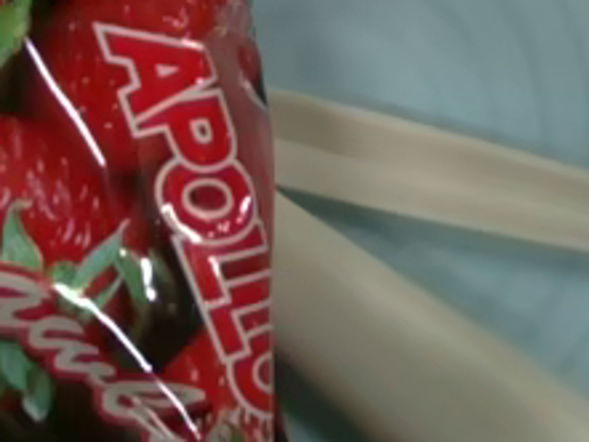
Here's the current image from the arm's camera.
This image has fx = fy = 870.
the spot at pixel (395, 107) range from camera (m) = 0.108
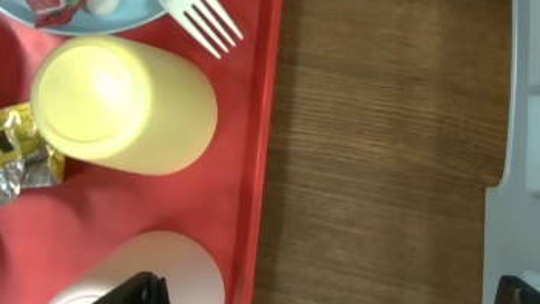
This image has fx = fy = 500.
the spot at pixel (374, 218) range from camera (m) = 0.294
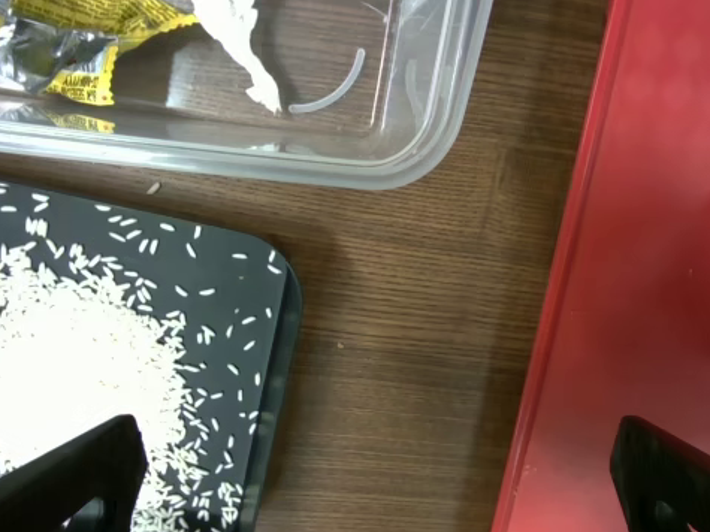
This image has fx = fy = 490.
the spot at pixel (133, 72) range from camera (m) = 0.194
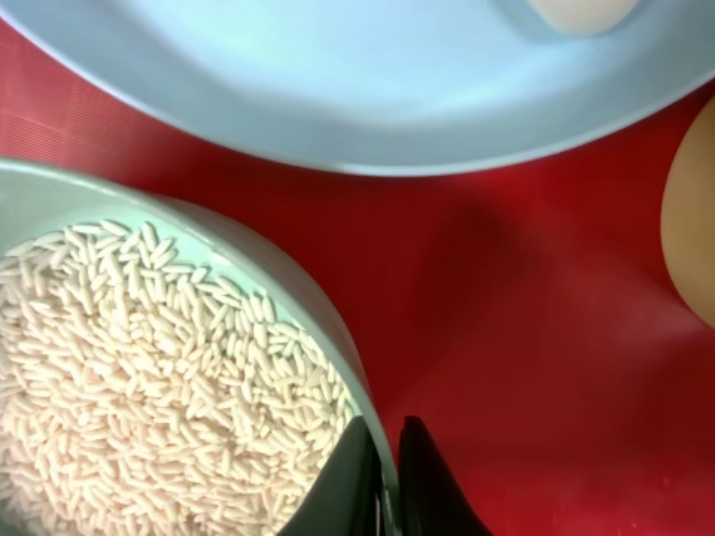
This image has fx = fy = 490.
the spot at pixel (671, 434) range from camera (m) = 0.125
